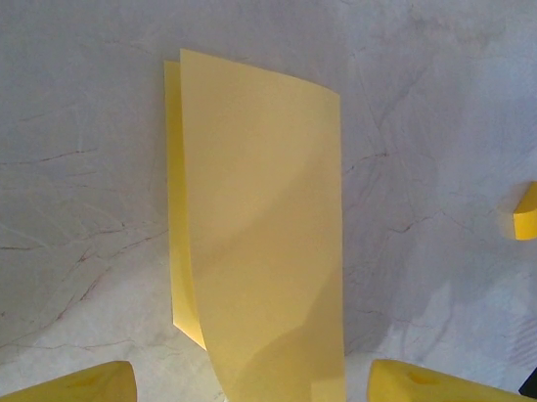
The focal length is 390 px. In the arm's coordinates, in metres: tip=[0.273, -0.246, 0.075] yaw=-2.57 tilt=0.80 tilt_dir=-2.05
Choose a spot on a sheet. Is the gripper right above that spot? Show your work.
Sheet: pixel (263, 283)
Going straight down, the gripper lands at: (143, 326)
Offset right in the image ≈ 0.049 m
Offset up in the image ≈ 0.010 m
Image right, in the arm's axes = (cos(yaw), sin(yaw)) = (cos(-2.57), sin(-2.57)) = (-0.841, -0.541)
Image up, in the arm's axes = (-sin(yaw), cos(yaw)) = (0.541, -0.841)
Move = offset right × image right + offset up × image up = 0.049 × (-0.841, -0.541) + 0.010 × (0.541, -0.841) = (-0.036, -0.035) m
Goal = tip + move = (0.273, -0.246) + (-0.036, -0.035) = (0.237, -0.281) m
Length of the move = √((-0.036)² + (-0.035)²) = 0.050 m
Lined up (within 0.02 m)? 0.050 ≥ 0.02, so no
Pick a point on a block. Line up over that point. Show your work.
Block: pixel (534, 210)
Going straight down, the gripper lands at: (143, 326)
Offset right in the image ≈ 0.386 m
Offset up in the image ≈ 0.034 m
Image right, in the arm's axes = (cos(yaw), sin(yaw)) = (cos(-2.57), sin(-2.57)) = (-0.841, -0.541)
Image up, in the arm's axes = (-sin(yaw), cos(yaw)) = (0.541, -0.841)
Move = offset right × image right + offset up × image up = 0.386 × (-0.841, -0.541) + 0.034 × (0.541, -0.841) = (-0.306, -0.237) m
Goal = tip + move = (0.273, -0.246) + (-0.306, -0.237) = (-0.033, -0.483) m
Length of the move = √((-0.306)² + (-0.237)²) = 0.387 m
Already lined up (within 0.02 m)? 0.387 ≥ 0.02, so no
